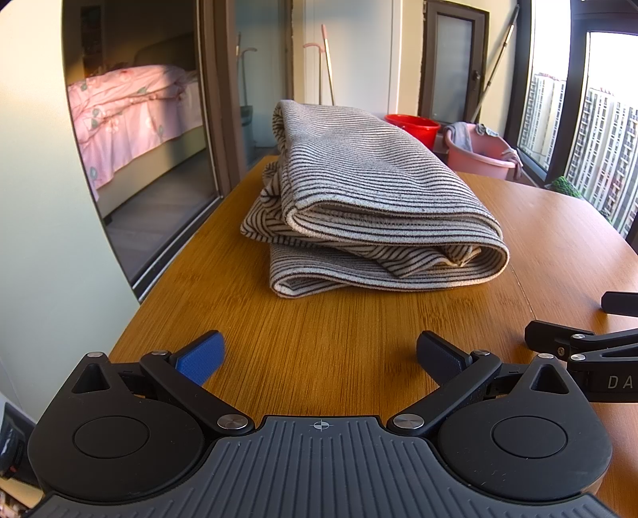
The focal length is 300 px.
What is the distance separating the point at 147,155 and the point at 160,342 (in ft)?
5.325

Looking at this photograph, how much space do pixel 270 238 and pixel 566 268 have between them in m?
0.266

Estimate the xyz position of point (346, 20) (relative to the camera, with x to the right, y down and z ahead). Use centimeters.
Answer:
(18.1, -151.2, 141.1)

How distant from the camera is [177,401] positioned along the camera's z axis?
0.067 m

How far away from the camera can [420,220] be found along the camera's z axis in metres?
0.166

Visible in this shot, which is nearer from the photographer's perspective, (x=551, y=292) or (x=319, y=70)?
(x=551, y=292)

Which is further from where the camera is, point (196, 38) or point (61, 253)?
point (196, 38)

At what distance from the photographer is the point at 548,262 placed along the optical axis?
215 mm

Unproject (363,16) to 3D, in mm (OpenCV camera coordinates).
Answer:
(288, -1531, 1369)

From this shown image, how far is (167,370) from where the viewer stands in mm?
79

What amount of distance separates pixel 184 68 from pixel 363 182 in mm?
1756

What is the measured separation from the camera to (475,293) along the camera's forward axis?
0.189 m

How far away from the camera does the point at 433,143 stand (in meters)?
1.619

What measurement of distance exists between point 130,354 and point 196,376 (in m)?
0.083

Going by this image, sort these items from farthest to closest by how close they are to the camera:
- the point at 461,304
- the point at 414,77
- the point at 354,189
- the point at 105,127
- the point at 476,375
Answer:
the point at 414,77 → the point at 105,127 → the point at 461,304 → the point at 354,189 → the point at 476,375

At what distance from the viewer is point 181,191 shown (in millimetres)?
1461

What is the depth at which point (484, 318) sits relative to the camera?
171 millimetres

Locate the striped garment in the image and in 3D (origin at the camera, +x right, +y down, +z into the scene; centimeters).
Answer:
(371, 207), at (2.8, -2.8, 15.1)
